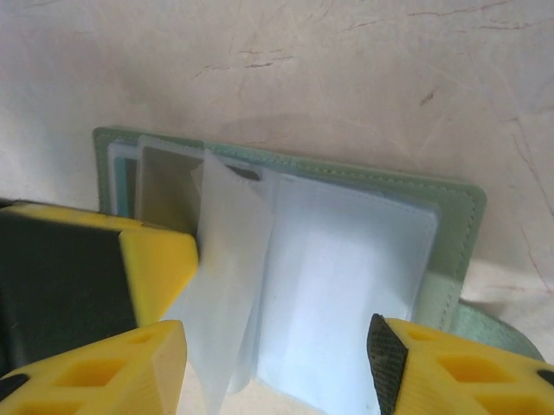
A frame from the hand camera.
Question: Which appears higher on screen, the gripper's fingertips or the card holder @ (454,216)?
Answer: the card holder @ (454,216)

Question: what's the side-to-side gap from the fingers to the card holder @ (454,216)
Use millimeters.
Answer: right: 56 mm

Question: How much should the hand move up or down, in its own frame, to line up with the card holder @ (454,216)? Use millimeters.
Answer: up: 23 mm

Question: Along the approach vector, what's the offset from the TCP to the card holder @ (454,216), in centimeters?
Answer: 2.8 cm

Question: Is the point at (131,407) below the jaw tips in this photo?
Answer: yes

